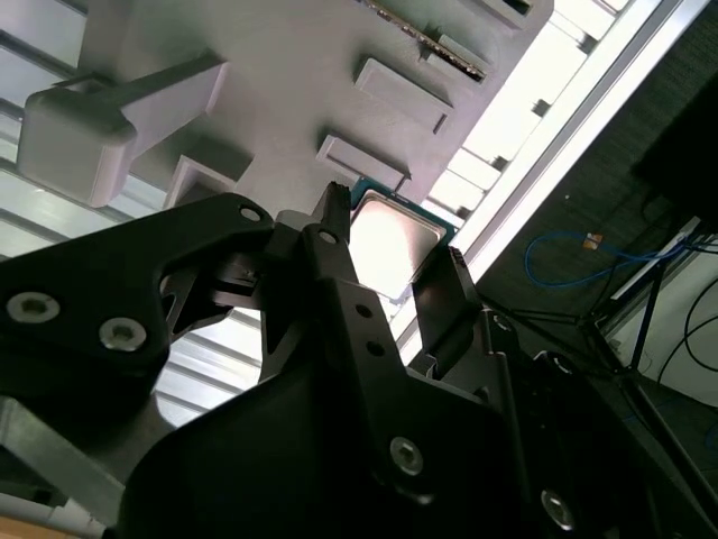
Query: i need the depth for the cpu at x=387, y=230
No need to be exact.
Result: About 15 cm.
Query: distance camera the spot at x=526, y=466
No need to be exact.
Result: About 7 cm.
Query: Depth estimate for the spot at x=276, y=419, please. No need to be exact.
Result: About 7 cm.
